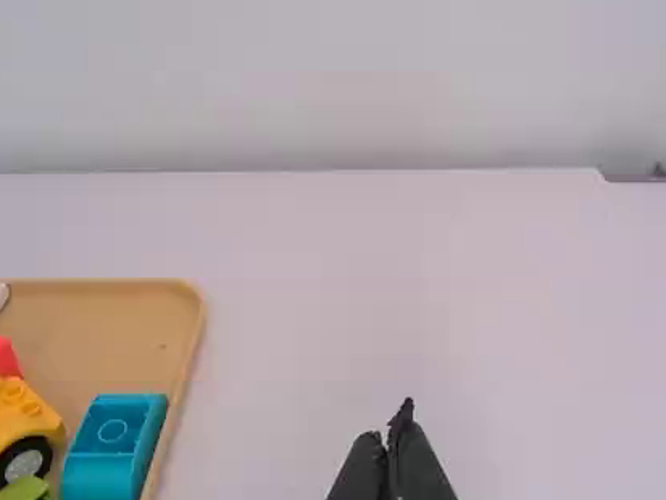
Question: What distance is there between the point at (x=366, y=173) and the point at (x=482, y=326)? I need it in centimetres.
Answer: 21.7 cm

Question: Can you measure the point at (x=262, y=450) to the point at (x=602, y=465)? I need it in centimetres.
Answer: 17.1 cm

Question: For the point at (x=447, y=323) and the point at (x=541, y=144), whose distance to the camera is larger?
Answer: The point at (x=541, y=144)

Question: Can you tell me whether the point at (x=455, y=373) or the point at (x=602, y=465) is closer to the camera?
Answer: The point at (x=602, y=465)

